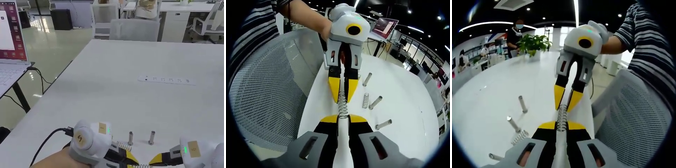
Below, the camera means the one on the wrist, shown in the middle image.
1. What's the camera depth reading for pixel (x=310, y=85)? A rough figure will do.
26 centimetres.
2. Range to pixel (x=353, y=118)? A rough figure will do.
9 centimetres.
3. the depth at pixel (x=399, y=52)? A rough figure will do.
337 centimetres.
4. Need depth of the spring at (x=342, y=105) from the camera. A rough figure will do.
14 centimetres.
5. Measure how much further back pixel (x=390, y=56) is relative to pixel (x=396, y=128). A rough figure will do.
348 centimetres.
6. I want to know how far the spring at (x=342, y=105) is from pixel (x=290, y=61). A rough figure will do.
19 centimetres.
